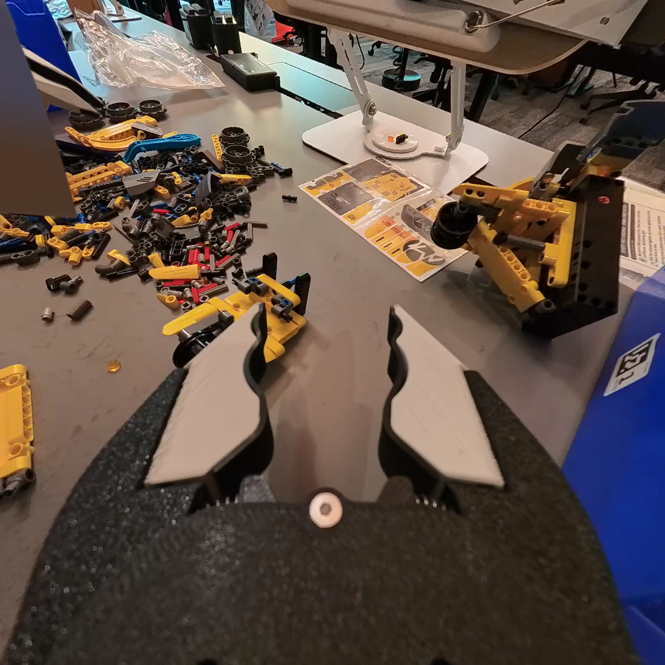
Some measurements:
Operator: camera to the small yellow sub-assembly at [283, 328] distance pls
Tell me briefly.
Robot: Close to 19.8 centimetres.
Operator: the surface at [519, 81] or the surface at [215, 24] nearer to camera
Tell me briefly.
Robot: That's the surface at [215, 24].
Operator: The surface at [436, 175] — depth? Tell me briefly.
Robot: The camera is 35.0 centimetres from the surface at [436, 175].
